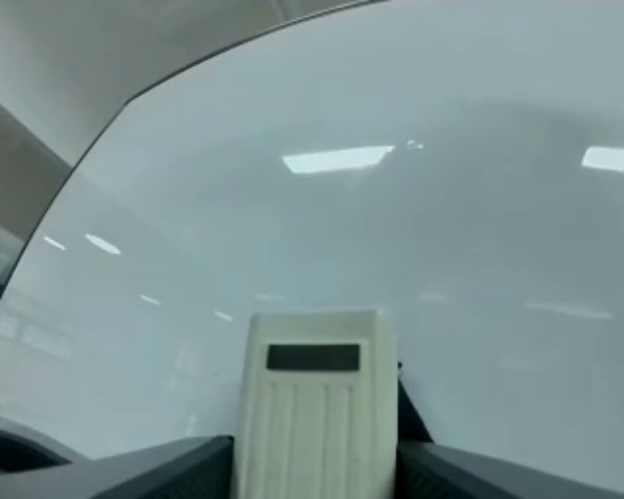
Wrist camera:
How much more distant than the point at (71, 191) is the point at (110, 100)? Answer: 1.74m
Ranking the point at (119, 76) and the point at (82, 466) by distance from the camera, which comes out farther? Answer: the point at (119, 76)
What's the as-the-crow-flies distance from the point at (94, 127) to the point at (119, 76)? Answer: 0.50m
